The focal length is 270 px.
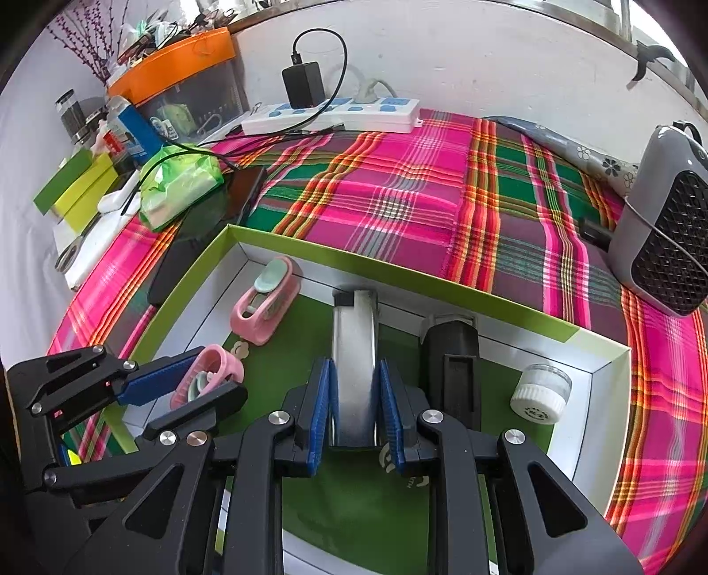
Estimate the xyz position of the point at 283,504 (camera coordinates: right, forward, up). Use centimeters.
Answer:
(-3.2, 9.7, -9.6)

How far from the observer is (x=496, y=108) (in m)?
0.277

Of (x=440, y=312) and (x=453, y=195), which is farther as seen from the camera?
(x=453, y=195)

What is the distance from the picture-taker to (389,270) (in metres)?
0.123

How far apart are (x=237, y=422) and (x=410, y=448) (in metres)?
0.095

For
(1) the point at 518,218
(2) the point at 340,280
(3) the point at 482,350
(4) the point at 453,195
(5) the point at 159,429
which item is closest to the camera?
(5) the point at 159,429

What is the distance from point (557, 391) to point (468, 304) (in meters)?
0.058

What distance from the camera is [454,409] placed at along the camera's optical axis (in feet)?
0.312

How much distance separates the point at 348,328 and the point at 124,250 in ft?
0.974

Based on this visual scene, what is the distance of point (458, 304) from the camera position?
0.385ft

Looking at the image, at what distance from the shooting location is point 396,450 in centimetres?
7.0

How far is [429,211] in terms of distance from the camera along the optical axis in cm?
18.3

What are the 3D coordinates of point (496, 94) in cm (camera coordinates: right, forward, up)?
(20.2, 26.1, 28.2)

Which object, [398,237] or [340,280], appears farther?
[398,237]

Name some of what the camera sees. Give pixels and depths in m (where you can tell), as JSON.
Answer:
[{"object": "silver tube", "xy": [355, 363], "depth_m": 0.116}, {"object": "small clear jar", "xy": [542, 394]}, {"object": "black tube", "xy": [456, 367], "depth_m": 0.103}]

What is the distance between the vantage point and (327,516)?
92 millimetres

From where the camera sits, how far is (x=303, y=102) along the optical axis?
0.296 metres

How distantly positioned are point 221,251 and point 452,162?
217 millimetres
